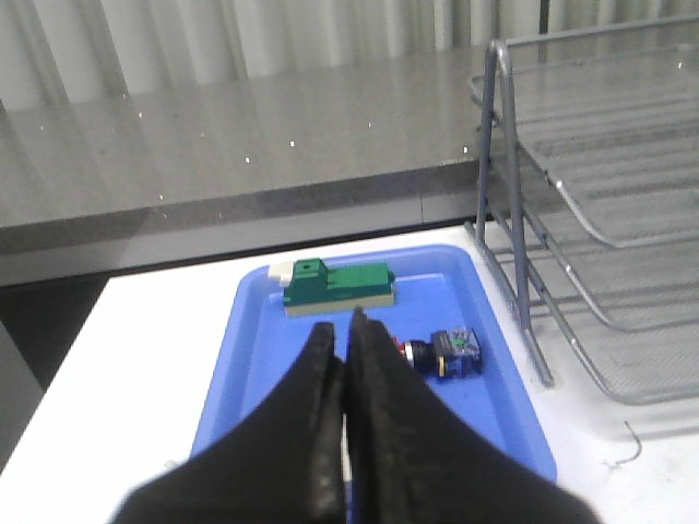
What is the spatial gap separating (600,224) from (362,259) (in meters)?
0.284

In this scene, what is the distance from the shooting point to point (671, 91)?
22.80 inches

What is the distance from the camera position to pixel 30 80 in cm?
121.4

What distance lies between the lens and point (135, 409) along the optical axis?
49.9 cm

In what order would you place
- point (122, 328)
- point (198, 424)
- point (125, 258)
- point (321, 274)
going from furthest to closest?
point (125, 258)
point (122, 328)
point (321, 274)
point (198, 424)

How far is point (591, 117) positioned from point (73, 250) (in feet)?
2.074

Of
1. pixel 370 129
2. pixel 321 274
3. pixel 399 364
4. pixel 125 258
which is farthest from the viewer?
pixel 370 129

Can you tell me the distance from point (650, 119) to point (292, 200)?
39.8 cm

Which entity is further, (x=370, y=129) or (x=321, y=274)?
(x=370, y=129)

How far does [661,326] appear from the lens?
0.374 m

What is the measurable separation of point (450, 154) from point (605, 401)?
0.347 m

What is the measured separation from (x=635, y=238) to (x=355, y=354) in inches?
12.42

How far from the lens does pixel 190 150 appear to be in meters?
0.826

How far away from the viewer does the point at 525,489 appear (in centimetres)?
6.1

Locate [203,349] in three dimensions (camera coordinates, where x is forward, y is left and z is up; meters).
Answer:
(0.557, 0.152, -0.116)

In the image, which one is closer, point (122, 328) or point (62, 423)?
point (62, 423)

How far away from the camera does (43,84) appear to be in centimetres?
123.5

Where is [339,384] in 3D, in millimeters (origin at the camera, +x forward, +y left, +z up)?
(108, 2, -30)

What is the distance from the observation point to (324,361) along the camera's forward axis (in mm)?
101

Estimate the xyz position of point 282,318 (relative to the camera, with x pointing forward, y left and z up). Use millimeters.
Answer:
(581, 74, -87)

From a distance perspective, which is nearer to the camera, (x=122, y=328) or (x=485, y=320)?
(x=485, y=320)

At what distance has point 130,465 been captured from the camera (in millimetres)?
445

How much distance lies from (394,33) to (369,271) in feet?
2.554
